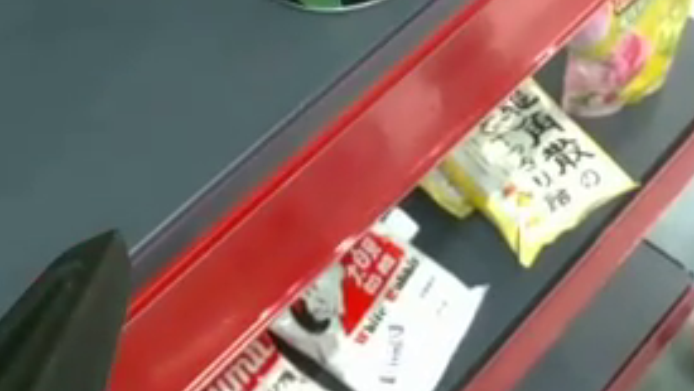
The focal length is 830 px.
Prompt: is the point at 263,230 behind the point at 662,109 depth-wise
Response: no

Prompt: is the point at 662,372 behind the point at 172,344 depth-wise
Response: yes

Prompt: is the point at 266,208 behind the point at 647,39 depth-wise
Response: no

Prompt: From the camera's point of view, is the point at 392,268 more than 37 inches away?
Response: no

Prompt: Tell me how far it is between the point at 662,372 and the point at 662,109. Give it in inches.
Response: 20.0 inches

